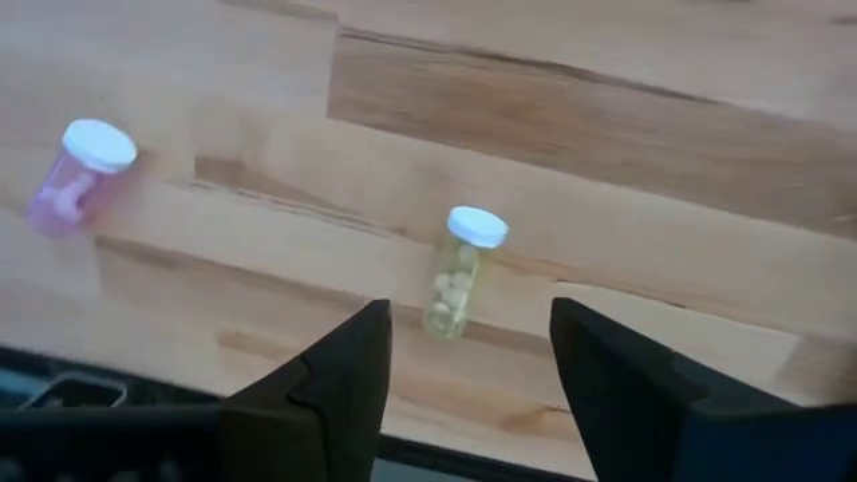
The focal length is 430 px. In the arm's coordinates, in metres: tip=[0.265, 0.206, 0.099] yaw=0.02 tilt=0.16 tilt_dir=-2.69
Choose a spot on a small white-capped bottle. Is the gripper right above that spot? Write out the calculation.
Small white-capped bottle: pixel (477, 228)
Spot straight below the gripper: (491, 189)
Offset right in the picture ≈ -0.005 m
Offset up in the picture ≈ -0.011 m
Picture right, in the arm's axes = (cos(yaw), sin(yaw)) = (cos(0.02), sin(0.02)) = (1.000, 0.020)
Picture up, in the arm's axes = (-sin(yaw), cos(yaw)) = (-0.020, 1.000)
Move = offset right × picture right + offset up × picture up = -0.005 × (1.000, 0.020) + (-0.011) × (-0.020, 1.000) = (-0.005, -0.011) m
Goal = tip + move = (0.265, 0.206) + (-0.005, -0.011) = (0.260, 0.195) m
Distance to move = √((-0.005)² + (-0.011)²) = 0.012 m
Lined up (within 0.02 m)? 0.012 < 0.02, so yes
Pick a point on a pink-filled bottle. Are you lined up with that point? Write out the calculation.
Pink-filled bottle: pixel (99, 149)
Spot straight below the gripper: (491, 189)
Offset right in the picture ≈ -0.178 m
Offset up in the picture ≈ 0.021 m
Picture right, in the arm's axes = (cos(yaw), sin(yaw)) = (cos(0.02), sin(0.02)) = (1.000, 0.020)
Picture up, in the arm's axes = (-sin(yaw), cos(yaw)) = (-0.020, 1.000)
Move = offset right × picture right + offset up × picture up = -0.178 × (1.000, 0.020) + 0.021 × (-0.020, 1.000) = (-0.178, 0.017) m
Goal = tip + move = (0.265, 0.206) + (-0.178, 0.017) = (0.087, 0.223) m
Distance to move = √((-0.178)² + 0.017²) = 0.179 m
Lined up (within 0.02 m)? 0.179 ≥ 0.02, so no
